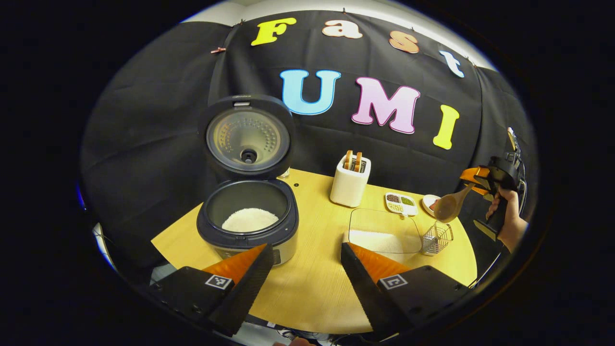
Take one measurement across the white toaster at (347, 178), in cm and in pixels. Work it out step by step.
Real size ≈ 11.9 cm
Edge pixels: (334, 175), (366, 184)
Apparent size = √((366 − 334)² + (184 − 175)²) = 33 px
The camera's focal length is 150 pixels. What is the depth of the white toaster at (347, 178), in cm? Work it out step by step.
Distance from the camera = focal length × real size / apparent size = 150 × 11.9 / 33 = 54.1 cm
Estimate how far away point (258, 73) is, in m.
0.706
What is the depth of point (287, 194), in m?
0.363
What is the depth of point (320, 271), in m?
0.312
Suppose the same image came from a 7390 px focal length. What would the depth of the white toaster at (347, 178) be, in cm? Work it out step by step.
Distance from the camera = focal length × real size / apparent size = 7390 × 11.9 / 33 = 2664.9 cm
